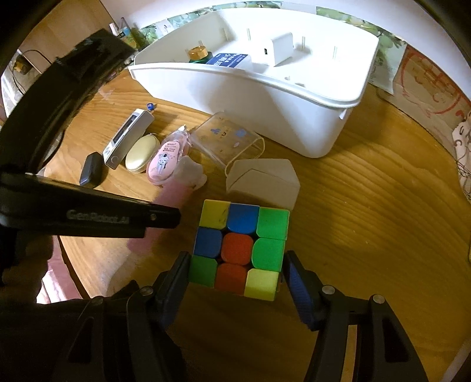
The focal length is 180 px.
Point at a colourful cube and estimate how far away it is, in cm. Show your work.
Position in the image: (239, 241)
Edges: (195, 241), (283, 256)
Apparent span = √((283 − 195)² + (256 − 241)²) = 89 px
Physical span ≈ 5.3 cm
Depth = focal length × physical span / apparent span = 180 × 5.3 / 89 = 10.7 cm
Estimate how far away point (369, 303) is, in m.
0.059
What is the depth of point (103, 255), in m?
0.183
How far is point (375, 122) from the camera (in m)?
0.162
